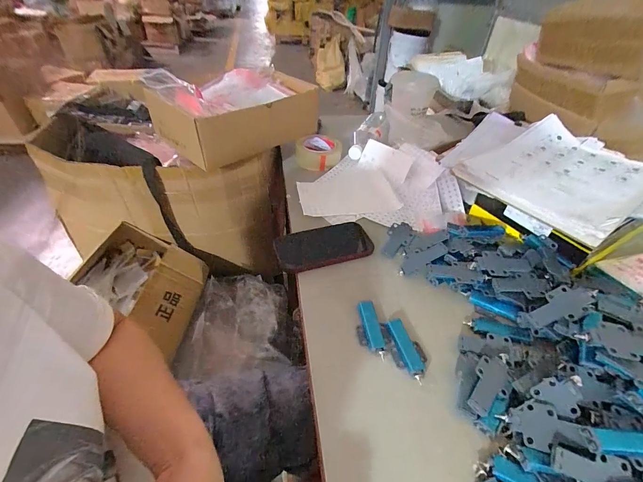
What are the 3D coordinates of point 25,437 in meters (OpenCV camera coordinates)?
(-0.209, 0.139, 0.220)

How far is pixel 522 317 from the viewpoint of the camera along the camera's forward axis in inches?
16.94

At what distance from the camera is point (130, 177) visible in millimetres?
630

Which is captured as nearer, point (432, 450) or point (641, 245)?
point (432, 450)

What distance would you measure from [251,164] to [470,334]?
1.718 ft

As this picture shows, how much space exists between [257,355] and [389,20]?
2.580m

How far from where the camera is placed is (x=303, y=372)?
55.6 centimetres

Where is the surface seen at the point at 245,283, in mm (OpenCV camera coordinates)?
(-206, 114, 842)

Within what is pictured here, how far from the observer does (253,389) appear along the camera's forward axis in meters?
0.513

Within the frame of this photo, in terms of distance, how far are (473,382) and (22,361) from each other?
0.428 metres

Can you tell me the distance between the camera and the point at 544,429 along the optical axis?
1.066 ft

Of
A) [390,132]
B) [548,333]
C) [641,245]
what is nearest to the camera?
[548,333]

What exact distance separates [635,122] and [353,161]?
0.725 metres

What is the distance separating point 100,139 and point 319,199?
59.8 cm

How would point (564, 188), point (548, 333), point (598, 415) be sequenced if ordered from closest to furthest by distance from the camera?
point (598, 415) < point (548, 333) < point (564, 188)

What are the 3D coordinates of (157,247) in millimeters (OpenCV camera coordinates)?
(-399, 17, 758)

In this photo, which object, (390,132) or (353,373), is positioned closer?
(353,373)

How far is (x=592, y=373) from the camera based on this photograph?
0.354 m

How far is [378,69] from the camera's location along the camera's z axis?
2549mm

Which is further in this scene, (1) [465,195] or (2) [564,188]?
(1) [465,195]

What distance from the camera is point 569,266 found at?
49.5 cm

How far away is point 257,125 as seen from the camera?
0.688 m

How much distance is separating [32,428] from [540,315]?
53.6 centimetres
